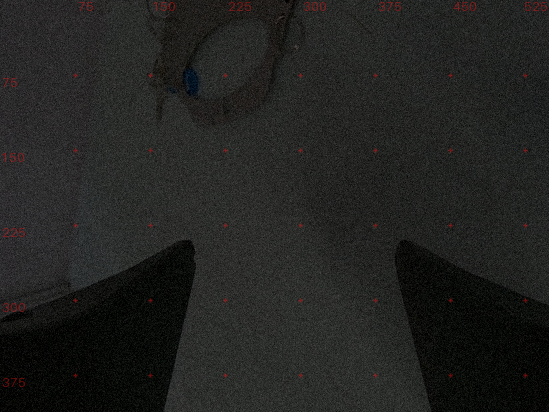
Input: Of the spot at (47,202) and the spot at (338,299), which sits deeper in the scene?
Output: the spot at (47,202)
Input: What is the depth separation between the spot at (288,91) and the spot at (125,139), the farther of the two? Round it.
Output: around 9 in
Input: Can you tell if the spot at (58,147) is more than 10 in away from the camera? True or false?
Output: true
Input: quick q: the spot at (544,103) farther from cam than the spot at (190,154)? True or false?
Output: false
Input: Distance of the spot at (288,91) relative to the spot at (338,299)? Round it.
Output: around 6 in
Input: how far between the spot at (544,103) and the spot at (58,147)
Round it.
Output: around 24 in
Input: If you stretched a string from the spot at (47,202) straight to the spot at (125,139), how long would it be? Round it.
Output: around 11 in
